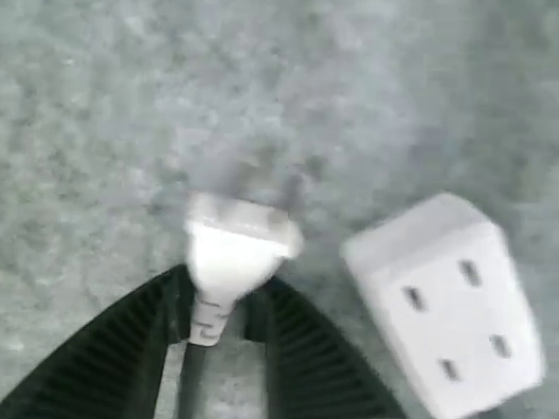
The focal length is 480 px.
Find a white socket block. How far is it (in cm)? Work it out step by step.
Location: (448, 307)
Edges: (384, 341), (517, 274)
Size in the image = √((517 - 384)² + (341 - 274)²) = 149 px
Real size ≈ 3.1 cm
Depth = focal length × real size / size in the image = 480 × 3.1 / 149 = 10.0 cm
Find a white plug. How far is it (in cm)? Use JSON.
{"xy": [236, 243], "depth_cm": 10.3}
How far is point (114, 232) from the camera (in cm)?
11.4
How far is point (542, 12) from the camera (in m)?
0.097
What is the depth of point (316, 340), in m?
0.100
